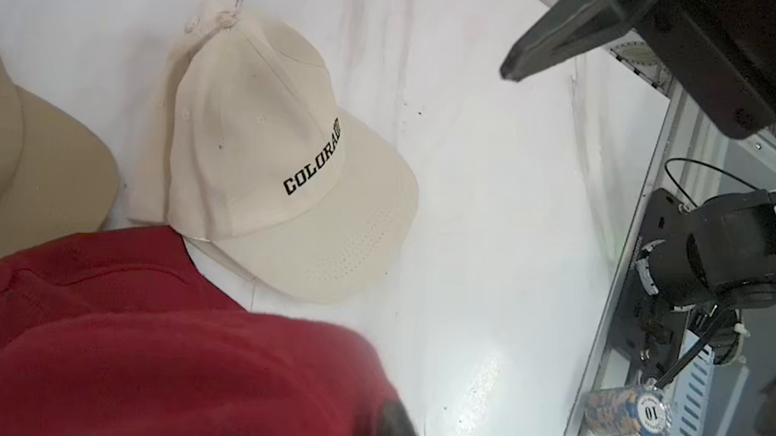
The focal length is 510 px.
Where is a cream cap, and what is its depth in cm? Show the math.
Position in the image: (268, 172)
Edge pixels: (161, 94), (408, 229)
Span in the image = sqrt((408 - 161)**2 + (229 - 94)**2) = 281 px
Physical span ~ 23.2 cm
Depth = focal length * physical span / span in the image = 510 * 23.2 / 281 = 42.1 cm
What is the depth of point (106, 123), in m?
0.452
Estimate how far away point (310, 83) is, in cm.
42.2
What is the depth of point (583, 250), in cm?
54.4
